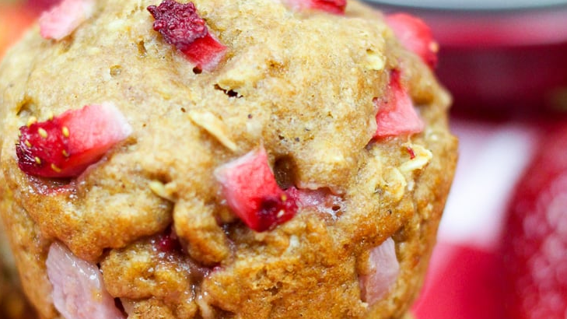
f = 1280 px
The red strawberry chunk at (70, 141) measures 0.9 centimetres across.
The physical length of the red strawberry chunk at (70, 141) comes to roughly 1.6 centimetres.
The estimated depth of the red strawberry chunk at (70, 141) from the camera is 18.2 centimetres.
